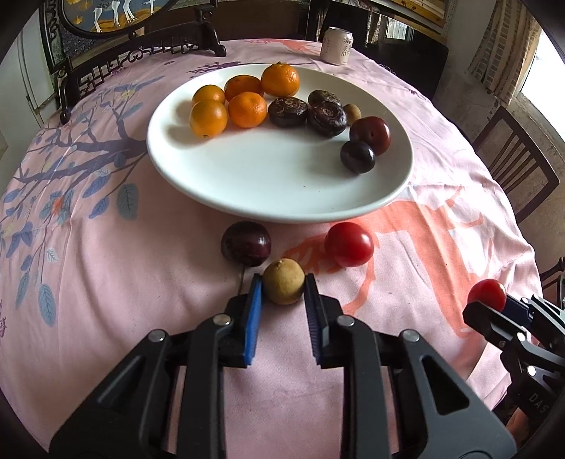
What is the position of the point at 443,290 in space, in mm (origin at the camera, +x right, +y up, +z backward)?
(133, -55, -137)

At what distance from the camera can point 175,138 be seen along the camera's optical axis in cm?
16.9

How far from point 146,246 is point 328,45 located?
0.493m

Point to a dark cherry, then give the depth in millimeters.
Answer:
(246, 243), 120 millimeters

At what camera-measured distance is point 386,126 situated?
0.169 metres

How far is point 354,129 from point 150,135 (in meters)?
0.176

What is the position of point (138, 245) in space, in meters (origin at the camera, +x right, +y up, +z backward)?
(-0.104, -0.016, -0.131)

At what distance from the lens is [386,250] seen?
5.96 inches

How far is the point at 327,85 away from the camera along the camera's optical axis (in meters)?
0.243

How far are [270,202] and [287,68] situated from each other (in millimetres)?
145

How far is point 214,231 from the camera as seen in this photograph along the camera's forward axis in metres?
0.144

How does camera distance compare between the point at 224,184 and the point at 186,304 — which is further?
the point at 224,184

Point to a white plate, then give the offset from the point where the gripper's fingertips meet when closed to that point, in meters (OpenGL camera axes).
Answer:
(268,187), offset (-0.010, 0.062, -0.031)

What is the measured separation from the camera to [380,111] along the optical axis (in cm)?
21.3

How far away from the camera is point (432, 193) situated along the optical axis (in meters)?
0.189

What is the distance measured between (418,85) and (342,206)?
1.515 meters

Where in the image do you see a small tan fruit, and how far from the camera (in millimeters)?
[283, 286], 111 millimeters

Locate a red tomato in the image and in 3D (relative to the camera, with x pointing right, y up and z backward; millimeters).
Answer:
[349, 244], at (40, -13, -126)

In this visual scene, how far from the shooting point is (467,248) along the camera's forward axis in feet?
0.515

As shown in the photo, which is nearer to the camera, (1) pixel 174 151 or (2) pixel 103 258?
(2) pixel 103 258

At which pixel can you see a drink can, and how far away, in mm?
(337, 46), 335 mm

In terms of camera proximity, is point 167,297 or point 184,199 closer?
point 167,297
